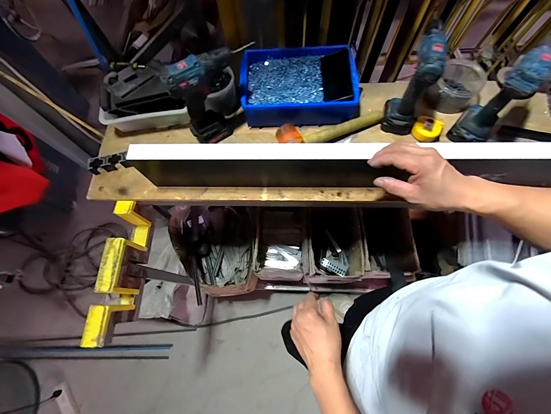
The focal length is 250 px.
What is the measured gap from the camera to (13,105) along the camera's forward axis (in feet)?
1.943

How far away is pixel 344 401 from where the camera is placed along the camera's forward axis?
372mm

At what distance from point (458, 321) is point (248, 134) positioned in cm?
59.5

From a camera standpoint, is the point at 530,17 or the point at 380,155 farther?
the point at 530,17

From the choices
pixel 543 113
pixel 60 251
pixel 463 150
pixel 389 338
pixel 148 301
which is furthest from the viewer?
pixel 60 251

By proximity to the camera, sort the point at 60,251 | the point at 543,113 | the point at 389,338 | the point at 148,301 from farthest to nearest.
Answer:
the point at 60,251 > the point at 148,301 > the point at 543,113 > the point at 389,338

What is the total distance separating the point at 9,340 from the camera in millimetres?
1409

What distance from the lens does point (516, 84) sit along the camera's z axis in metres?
0.471

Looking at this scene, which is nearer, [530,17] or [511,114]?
[511,114]

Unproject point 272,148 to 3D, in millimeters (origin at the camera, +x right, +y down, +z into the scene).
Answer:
(-5, -118, 514)

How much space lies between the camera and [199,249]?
3.617ft

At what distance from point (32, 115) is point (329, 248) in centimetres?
111.3

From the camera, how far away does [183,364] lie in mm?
1316

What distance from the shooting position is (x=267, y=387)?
1277 mm

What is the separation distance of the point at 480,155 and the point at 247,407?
4.722ft

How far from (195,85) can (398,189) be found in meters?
0.445

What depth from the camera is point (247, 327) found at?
1365 mm

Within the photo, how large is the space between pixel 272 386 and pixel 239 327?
12.70 inches

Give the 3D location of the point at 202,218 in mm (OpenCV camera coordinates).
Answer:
(-335, 52, 1161)

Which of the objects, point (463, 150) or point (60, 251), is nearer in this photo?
point (463, 150)

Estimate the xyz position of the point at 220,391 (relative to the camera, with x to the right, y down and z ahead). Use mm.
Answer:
(-280, 940, 1294)

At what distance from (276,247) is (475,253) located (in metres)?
0.784

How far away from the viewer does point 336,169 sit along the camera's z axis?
1.937 feet
